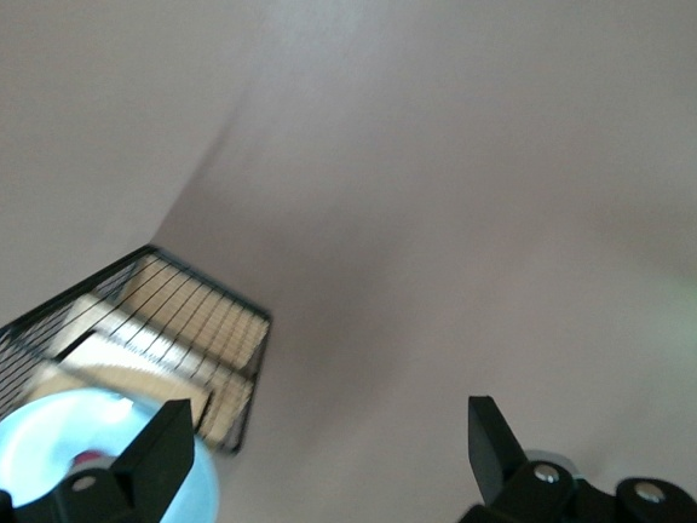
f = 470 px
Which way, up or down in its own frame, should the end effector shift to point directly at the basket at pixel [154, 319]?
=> Shift down.
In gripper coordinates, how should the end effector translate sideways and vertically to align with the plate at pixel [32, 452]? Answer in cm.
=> It's 24.6 centimetres to the left and 13.4 centimetres down in the gripper's frame.
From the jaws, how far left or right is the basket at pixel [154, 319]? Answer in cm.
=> 15.6 centimetres to the left, more or less.
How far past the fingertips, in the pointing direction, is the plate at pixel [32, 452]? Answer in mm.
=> 188 millimetres.
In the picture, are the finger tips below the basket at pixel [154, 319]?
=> Yes.
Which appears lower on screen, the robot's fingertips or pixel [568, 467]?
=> In the 2D image, pixel [568, 467] appears lower than the robot's fingertips.
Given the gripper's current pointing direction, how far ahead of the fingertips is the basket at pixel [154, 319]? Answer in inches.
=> 8.5 inches ahead.
